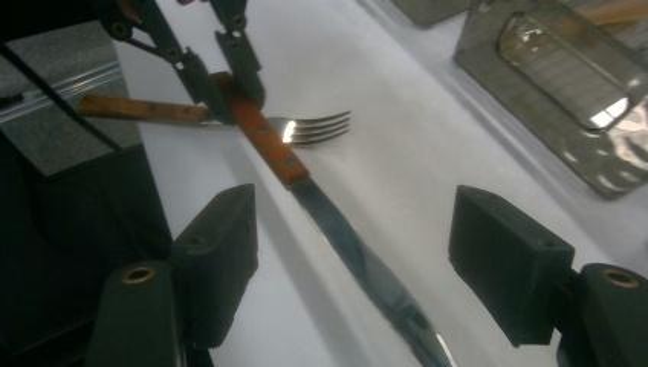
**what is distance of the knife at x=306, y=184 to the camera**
0.172 m

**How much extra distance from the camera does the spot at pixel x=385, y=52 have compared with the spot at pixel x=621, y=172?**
0.085 m

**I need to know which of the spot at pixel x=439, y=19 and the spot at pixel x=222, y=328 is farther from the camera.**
The spot at pixel x=439, y=19

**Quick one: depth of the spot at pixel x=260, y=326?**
0.175 m

